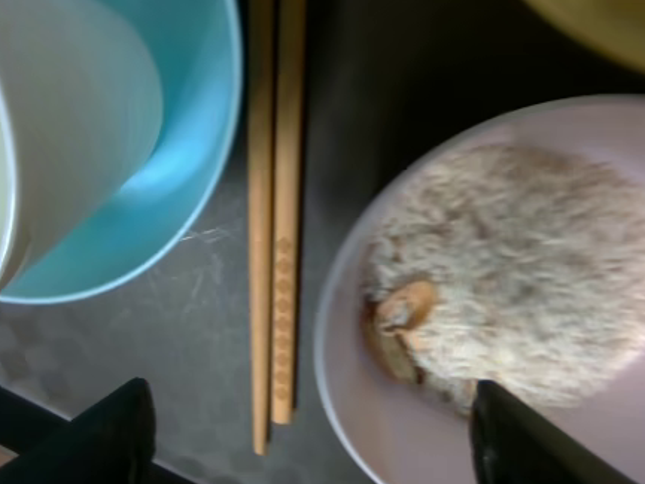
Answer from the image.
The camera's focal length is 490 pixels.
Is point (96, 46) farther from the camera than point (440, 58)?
no
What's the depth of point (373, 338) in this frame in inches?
6.2
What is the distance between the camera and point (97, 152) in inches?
4.0
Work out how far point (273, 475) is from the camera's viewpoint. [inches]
7.8
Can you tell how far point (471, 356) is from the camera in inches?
6.1
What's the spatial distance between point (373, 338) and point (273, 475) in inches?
3.3
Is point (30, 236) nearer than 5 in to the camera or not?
yes
